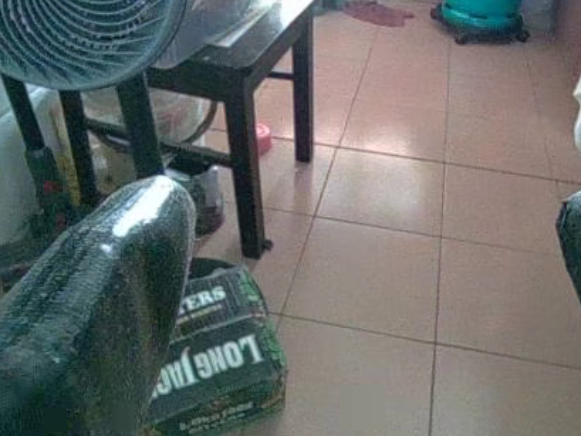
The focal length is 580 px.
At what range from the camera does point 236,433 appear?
88.9cm

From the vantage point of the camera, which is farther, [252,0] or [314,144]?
[314,144]

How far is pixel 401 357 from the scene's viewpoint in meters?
0.963

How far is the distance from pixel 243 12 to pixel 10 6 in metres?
0.520

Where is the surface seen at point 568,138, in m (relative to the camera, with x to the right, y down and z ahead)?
(0.721, -0.204, 1.429)

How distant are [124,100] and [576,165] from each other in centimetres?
108.9

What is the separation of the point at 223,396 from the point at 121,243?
0.777 meters

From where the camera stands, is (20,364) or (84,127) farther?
(84,127)

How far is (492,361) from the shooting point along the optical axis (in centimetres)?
94.8

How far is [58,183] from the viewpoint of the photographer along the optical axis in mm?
1107

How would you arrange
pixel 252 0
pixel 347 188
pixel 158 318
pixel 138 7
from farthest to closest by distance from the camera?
pixel 347 188 → pixel 252 0 → pixel 138 7 → pixel 158 318

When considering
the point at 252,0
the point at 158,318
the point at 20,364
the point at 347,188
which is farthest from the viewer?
the point at 347,188

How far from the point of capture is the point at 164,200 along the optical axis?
9.3 cm

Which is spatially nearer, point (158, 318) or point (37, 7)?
point (158, 318)

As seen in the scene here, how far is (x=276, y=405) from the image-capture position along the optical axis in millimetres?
898

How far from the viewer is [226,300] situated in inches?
34.29

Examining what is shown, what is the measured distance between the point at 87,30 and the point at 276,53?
494 mm

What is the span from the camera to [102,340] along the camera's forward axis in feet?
0.229

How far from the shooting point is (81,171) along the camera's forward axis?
46.07 inches

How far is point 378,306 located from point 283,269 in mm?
197

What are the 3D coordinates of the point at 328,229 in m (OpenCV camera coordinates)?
(0.083, 0.022, 1.202)

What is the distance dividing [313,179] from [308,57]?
27.6cm

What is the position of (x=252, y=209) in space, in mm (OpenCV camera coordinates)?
(-65, -17, 1061)
